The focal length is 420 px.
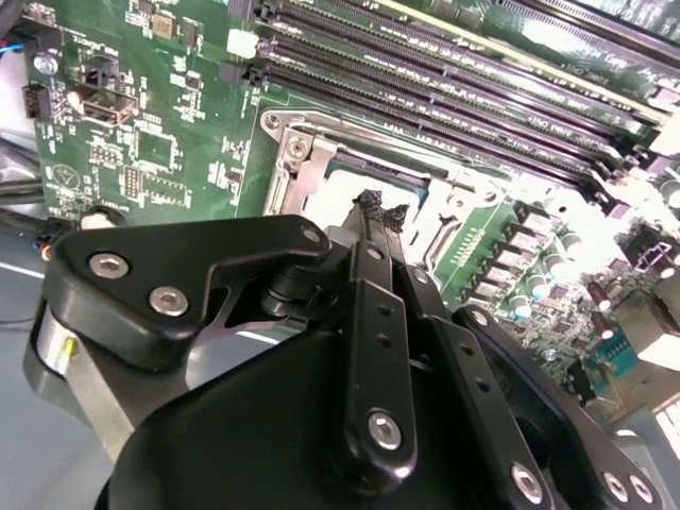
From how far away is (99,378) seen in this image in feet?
0.222

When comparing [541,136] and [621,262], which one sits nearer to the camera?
[541,136]

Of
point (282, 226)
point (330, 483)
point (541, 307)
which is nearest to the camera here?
point (330, 483)

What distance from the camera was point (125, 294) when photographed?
0.069 metres

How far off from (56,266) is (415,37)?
0.410 feet

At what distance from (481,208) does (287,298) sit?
108mm

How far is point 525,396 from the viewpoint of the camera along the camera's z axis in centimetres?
9.9

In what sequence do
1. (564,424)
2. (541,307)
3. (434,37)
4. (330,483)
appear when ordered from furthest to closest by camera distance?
(541,307)
(434,37)
(564,424)
(330,483)

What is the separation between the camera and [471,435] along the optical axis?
0.071 meters

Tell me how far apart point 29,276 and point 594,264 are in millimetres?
281

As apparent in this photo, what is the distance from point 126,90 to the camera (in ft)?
0.533

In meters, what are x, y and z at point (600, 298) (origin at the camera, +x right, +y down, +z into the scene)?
(0.122, 0.021, 0.194)

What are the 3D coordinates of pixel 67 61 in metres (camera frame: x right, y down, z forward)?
(-0.102, -0.073, 0.158)

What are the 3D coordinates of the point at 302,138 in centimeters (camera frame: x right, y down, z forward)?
(-1.4, -4.4, 16.3)

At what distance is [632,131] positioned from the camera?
150 millimetres

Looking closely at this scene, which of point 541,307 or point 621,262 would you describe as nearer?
point 621,262

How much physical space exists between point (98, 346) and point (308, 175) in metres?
0.114

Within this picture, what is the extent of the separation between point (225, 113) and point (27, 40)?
0.221 feet

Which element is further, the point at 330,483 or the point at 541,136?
the point at 541,136

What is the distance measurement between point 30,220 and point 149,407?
21.6 cm

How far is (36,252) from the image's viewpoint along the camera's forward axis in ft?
0.749

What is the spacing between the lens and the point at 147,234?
0.084m

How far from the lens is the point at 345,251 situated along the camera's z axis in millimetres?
126
